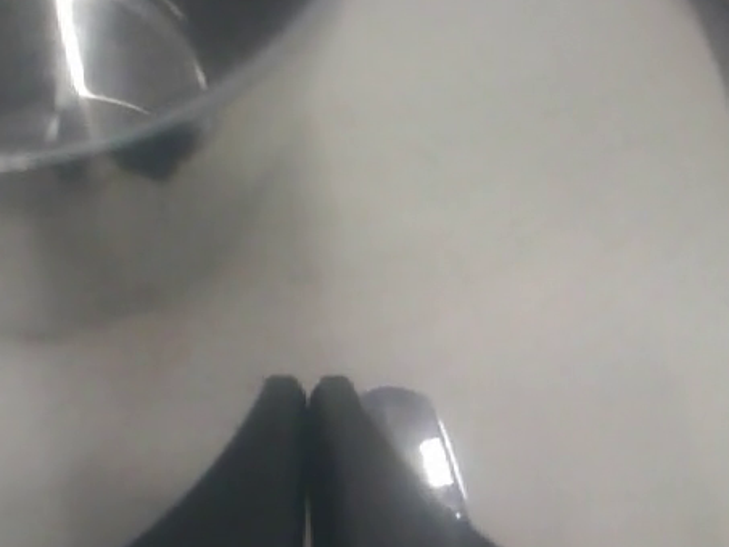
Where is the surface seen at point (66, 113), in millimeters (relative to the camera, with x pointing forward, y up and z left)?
(131, 27, 51)

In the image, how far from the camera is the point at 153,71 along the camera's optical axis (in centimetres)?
13.7

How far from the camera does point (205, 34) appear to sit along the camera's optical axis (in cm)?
13.8

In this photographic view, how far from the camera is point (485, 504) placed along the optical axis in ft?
0.45

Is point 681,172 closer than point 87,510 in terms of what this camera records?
No

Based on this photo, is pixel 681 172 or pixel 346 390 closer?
pixel 346 390

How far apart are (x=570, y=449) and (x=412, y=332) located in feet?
0.11

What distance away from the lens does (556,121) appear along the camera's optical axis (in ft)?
0.53

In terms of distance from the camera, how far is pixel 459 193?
0.15 metres

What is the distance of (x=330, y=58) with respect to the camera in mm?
152

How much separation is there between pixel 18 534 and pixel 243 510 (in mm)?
59

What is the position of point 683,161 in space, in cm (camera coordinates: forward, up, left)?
(16.8, 2.3, -6.5)

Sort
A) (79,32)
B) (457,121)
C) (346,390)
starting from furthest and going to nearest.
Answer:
(457,121) > (79,32) > (346,390)

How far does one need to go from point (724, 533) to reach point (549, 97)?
0.09m

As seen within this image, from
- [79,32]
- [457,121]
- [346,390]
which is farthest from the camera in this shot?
[457,121]

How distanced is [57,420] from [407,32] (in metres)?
0.10

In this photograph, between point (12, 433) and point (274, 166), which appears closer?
point (12, 433)

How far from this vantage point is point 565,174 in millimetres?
159

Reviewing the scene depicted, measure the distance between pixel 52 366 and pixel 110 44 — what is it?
57 millimetres

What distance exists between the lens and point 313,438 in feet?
0.31

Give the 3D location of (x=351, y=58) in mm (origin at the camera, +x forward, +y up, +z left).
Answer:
(153, 42, 3)

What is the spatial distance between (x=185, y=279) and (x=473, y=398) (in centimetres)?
5.5

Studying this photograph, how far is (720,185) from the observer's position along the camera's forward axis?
169 millimetres
